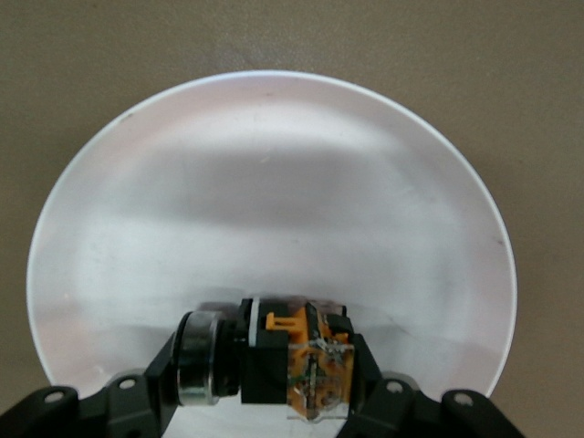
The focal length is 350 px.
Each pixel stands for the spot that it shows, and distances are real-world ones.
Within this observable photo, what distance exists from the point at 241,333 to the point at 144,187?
2.63 inches

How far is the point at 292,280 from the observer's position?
0.149 meters

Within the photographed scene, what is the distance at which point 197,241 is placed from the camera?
144mm

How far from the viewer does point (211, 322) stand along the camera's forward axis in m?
0.131

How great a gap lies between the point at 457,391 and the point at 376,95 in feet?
0.310

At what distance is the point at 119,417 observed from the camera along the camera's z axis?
0.316 ft

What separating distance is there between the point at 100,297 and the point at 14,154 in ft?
0.216

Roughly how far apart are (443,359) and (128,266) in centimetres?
14.0

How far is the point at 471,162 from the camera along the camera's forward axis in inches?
5.43

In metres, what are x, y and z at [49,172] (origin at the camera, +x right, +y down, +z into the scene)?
(-0.098, -0.019, 0.140)

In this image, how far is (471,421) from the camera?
95 millimetres

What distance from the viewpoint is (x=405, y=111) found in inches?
4.46

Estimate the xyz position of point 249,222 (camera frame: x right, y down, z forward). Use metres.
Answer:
(-0.018, 0.001, 0.142)

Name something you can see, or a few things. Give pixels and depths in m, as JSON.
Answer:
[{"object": "plate", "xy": [275, 192], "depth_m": 0.139}, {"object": "orange switch", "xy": [292, 360], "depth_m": 0.124}]

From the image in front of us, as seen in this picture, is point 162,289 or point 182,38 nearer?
point 182,38

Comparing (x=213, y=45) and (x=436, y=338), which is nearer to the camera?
(x=213, y=45)

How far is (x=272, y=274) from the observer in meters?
0.148
